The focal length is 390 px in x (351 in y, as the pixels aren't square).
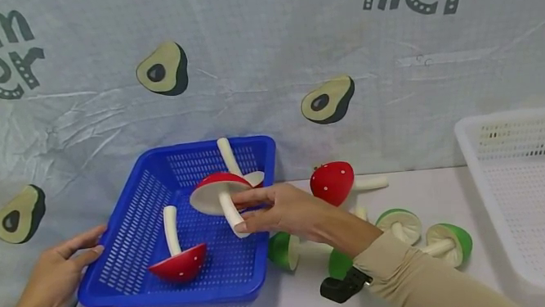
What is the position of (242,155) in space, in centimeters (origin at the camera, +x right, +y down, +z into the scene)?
(-5.5, 0.4, 72.7)

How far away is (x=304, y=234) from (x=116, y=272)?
1.024 ft

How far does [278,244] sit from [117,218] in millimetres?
263

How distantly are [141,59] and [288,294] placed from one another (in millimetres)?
456

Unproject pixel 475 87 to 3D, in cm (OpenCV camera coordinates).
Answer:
(32.4, -11.6, 61.4)

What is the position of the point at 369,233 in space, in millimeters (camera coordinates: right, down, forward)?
(111, 101, 435)

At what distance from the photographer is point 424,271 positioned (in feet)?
1.260

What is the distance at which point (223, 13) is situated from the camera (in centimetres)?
57.3

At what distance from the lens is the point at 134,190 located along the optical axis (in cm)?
69.2

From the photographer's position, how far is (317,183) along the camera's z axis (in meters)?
0.670

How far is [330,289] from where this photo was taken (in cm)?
44.6

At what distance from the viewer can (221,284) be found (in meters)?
0.619

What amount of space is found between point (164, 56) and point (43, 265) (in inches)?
14.46

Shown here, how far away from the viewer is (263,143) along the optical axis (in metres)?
0.702

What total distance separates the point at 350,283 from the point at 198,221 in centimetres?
35.9

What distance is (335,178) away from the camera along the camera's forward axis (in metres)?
0.649

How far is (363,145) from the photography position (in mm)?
715

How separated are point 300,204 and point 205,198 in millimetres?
177

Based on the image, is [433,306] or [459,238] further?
[459,238]
